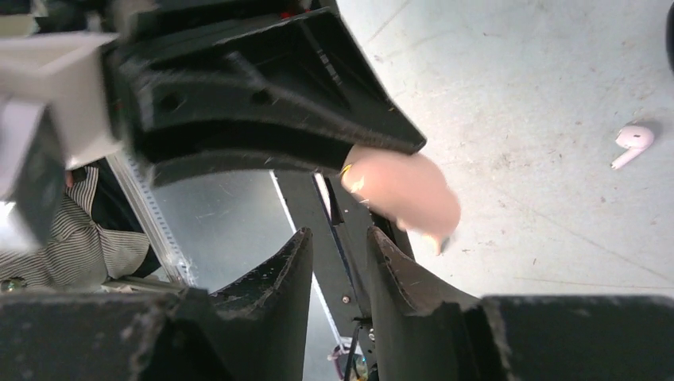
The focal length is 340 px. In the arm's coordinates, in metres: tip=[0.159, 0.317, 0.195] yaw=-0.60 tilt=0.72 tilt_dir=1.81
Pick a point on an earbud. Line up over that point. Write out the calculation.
Earbud: at (635, 138)
Spot straight below the gripper: (458, 136)
Error right in the image ~ 0.113 m
Error up in the image ~ 0.017 m
Image right, in the arm's axes = (cos(yaw), sin(yaw)) = (cos(-0.60), sin(-0.60)) = (0.825, -0.565)
Image up, in the arm's axes = (-sin(yaw), cos(yaw)) = (0.565, 0.825)
Move = error right * image right + error up * image up = 0.113 * (0.825, -0.565) + 0.017 * (0.565, 0.825) = (0.103, -0.050) m
Target = tip + move = (0.159, 0.317) + (0.103, -0.050) = (0.262, 0.267) m
Distance to move = sqrt(0.103**2 + (-0.050)**2) = 0.114 m
Lined up to begin with (within 0.02 m)? 0.114 >= 0.02, so no
